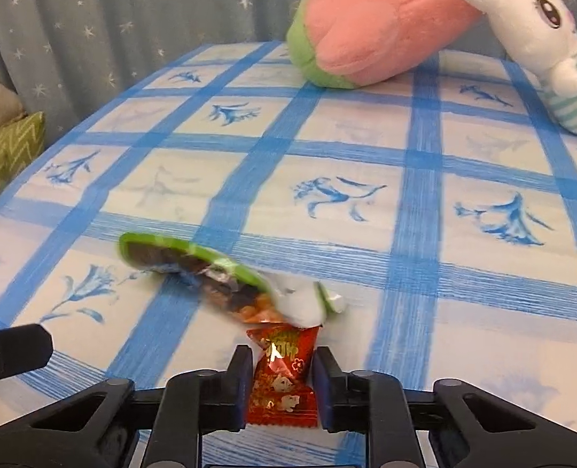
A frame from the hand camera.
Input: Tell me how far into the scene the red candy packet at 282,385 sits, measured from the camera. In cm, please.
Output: 13.0
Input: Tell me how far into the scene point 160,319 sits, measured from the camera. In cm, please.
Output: 19.3
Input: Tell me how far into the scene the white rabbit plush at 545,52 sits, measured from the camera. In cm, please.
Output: 25.4
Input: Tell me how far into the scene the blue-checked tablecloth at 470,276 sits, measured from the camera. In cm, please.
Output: 19.3
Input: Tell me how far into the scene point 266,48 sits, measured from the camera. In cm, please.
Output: 53.3
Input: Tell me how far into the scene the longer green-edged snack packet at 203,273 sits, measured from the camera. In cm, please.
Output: 18.2
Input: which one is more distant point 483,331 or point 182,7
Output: point 182,7
